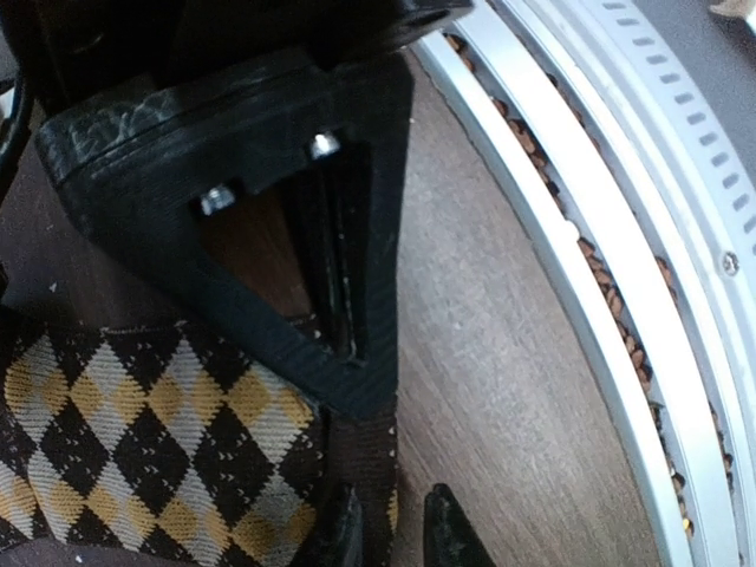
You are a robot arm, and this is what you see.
In the end effector frame, what up/down move lines me up with the checkered sock at pixel (130, 438) (mm)?
Answer:
The TCP, moving up or down in the tool frame to center on the checkered sock at pixel (130, 438), needs to go 5 mm up.
For the aluminium rail at pixel (567, 236), what's the left/right correction for the gripper (mm)?
Answer:
The side-to-side move that centers the gripper on the aluminium rail at pixel (567, 236) is 58 mm right.
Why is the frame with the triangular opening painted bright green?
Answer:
It isn't green; it's black.
Is the checkered sock at pixel (130, 438) on the gripper's right or left side?
Answer:
The checkered sock at pixel (130, 438) is positioned to the gripper's left.
How much does the wrist need to advance for the fingertips to be even with the aluminium rail at pixel (567, 236) (mm)?
Answer:
Measured along the approach axis, the fingertips are short of the aluminium rail at pixel (567, 236) by 57 mm.
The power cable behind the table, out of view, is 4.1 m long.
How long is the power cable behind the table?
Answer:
The power cable is 4.1 m long.
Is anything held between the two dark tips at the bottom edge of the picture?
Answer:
No, there is an open gap between the two tips and nothing appears to be gripped.
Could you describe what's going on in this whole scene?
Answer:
A black frame with a triangular opening and two shiny metal fasteners stands over a brown, wood-look surface. A knitted fabric with a diamond pattern lies at the lower left. Curved silvery strips sweep down the right side, with small brown pieces lying in the gaps between them.
